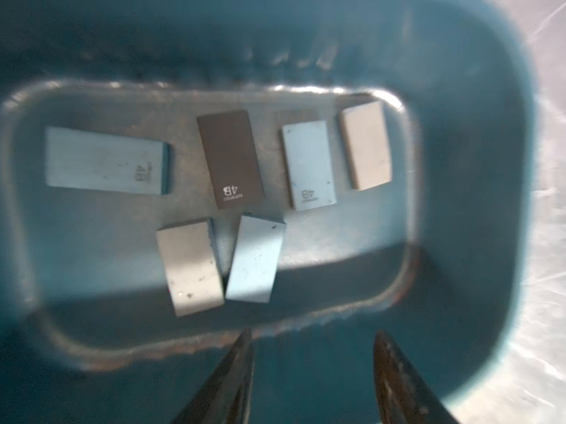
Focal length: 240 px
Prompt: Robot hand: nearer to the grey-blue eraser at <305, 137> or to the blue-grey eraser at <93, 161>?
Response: Should be the grey-blue eraser.

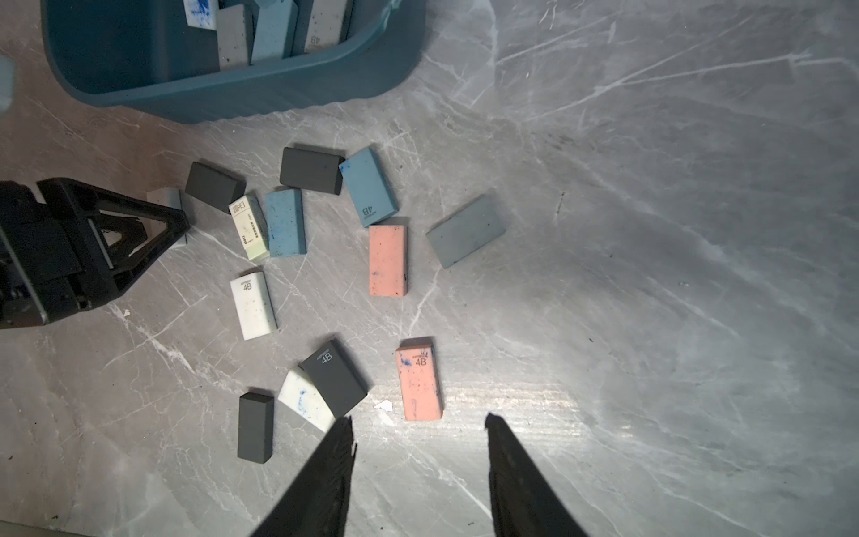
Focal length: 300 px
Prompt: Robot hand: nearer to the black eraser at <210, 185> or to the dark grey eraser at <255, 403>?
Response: Should be the dark grey eraser.

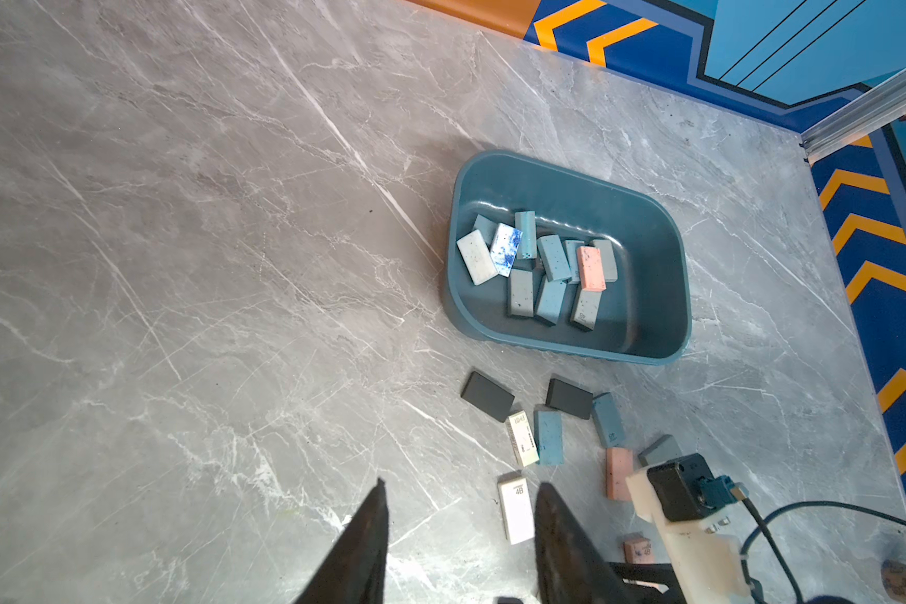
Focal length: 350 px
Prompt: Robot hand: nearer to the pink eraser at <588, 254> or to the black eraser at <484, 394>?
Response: Should be the black eraser.

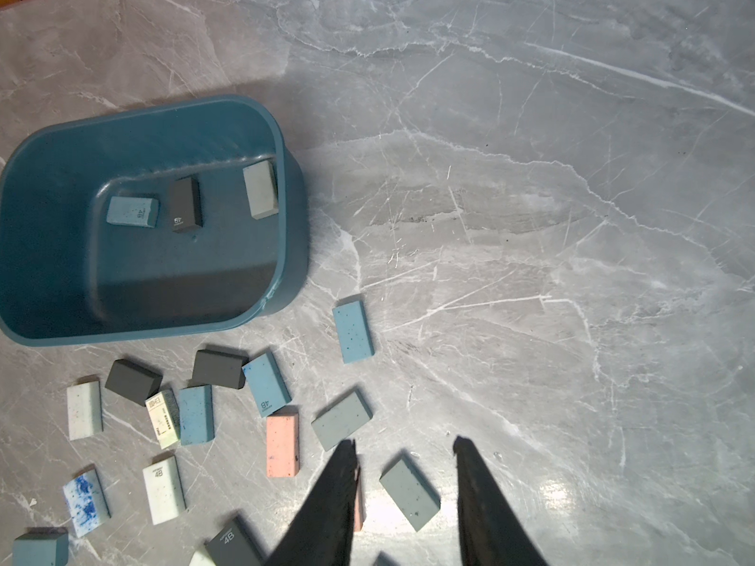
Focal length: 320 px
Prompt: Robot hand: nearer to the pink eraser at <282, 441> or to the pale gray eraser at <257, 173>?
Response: Should be the pink eraser.

